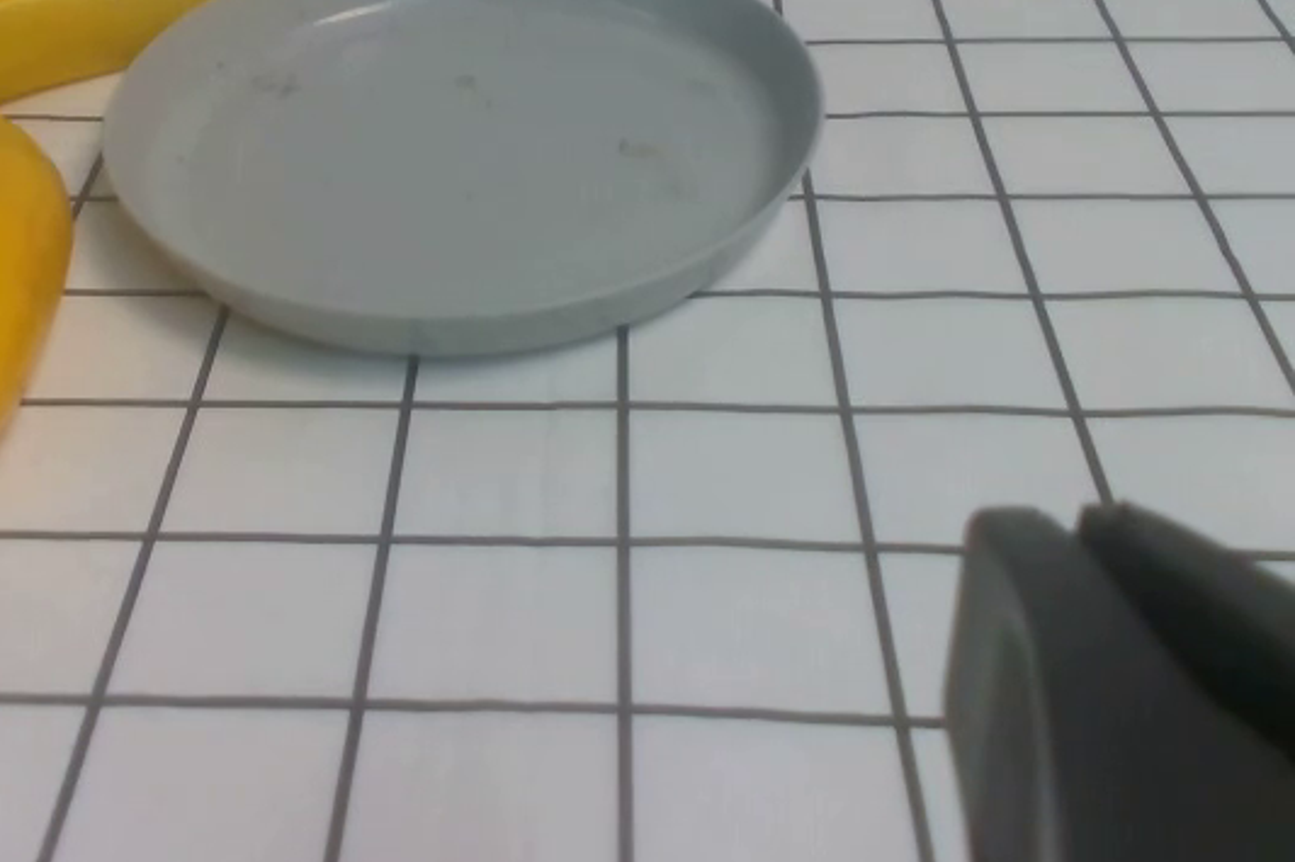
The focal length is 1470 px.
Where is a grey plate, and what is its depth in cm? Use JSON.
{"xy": [472, 137], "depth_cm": 41.3}
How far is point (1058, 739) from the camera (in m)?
0.082
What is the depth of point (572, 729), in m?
0.268
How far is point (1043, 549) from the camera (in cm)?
10.5
